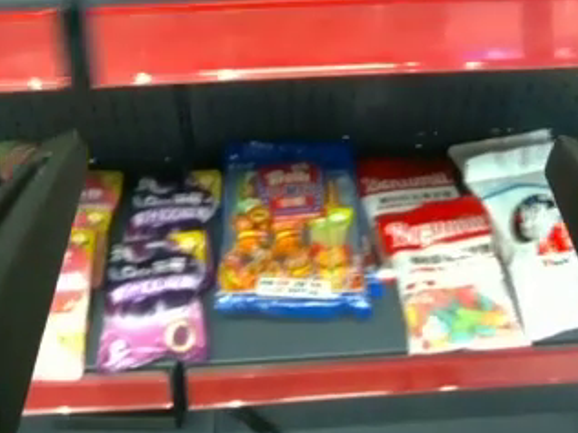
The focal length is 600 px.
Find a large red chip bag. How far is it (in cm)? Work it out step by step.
Position in the image: (436, 236)
Edge pixels: (432, 204), (469, 349)
Apparent span = sqrt((469 - 432)**2 + (349 - 204)**2) = 150 px
Physical span ~ 16.2 cm
Depth = focal length * physical span / apparent span = 600 * 16.2 / 150 = 64.8 cm
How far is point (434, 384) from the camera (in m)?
0.62
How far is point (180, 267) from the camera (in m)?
0.67
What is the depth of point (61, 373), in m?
0.60
